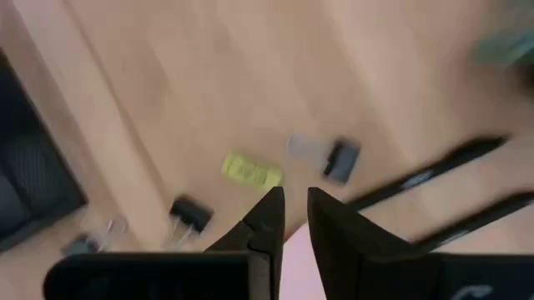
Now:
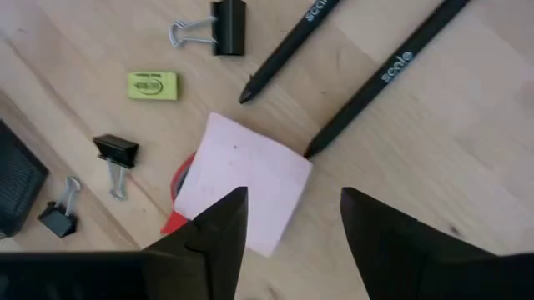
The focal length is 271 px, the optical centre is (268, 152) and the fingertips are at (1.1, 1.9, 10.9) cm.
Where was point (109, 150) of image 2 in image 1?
[184, 212]
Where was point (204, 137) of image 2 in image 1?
[295, 232]
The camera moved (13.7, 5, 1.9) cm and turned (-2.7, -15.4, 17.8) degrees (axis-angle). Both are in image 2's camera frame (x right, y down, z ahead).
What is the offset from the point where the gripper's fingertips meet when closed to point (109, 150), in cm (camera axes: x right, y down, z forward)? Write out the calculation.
Match in image 1: (184, 212)
Lens distortion: small
Without the rotation = (184, 212) rotated by (2.7, 15.4, -17.8) degrees = (278, 208)
Shift in x = 278 - 109 = 169 px
Pixels from centre = 278 - 268 = 10 px
Depth = (focal length * move right - pixels from centre * move ahead) / shift = (271 * 13.7 - 10 * 1.9) / 169 = (3712.7 - 19) / 169 = 3693.7 / 169 = 21.9 cm
Right of the camera = (x - centre x) * depth / focal length = (109 - 268) * 21.9 / 271 = -12.8 cm
Down from the camera = (y - centre y) * depth / focal length = (150 - 152) * 21.9 / 271 = -0.2 cm
Offset = (right, down, depth) - fingertips = (-12.8, -0.2, 21.9) - (1.1, 1.9, 10.9) = (-13.9, -2.1, 11.0) cm
Between the fingers? no
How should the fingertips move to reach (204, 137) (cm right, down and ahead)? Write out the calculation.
Match in image 1: (295, 232)
Lens distortion: small
Without the rotation = (295, 232) rotated by (2.7, 15.4, -17.8) degrees = (394, 200)
Shift in x = 394 - 204 = 190 px
Pixels from centre = 394 - 268 = 126 px
Depth = (focal length * move right - pixels from centre * move ahead) / shift = (271 * 13.7 - 126 * 1.9) / 190 = (3712.7 - 239.4) / 190 = 3473.3 / 190 = 18.3 cm
Right of the camera = (x - centre x) * depth / focal length = (204 - 268) * 18.3 / 271 = -4.3 cm
Down from the camera = (y - centre y) * depth / focal length = (137 - 152) * 18.3 / 271 = -1.0 cm
Offset = (right, down, depth) - fingertips = (-4.3, -1.0, 18.3) - (1.1, 1.9, 10.9) = (-5.4, -2.9, 7.4) cm
Between the fingers? no
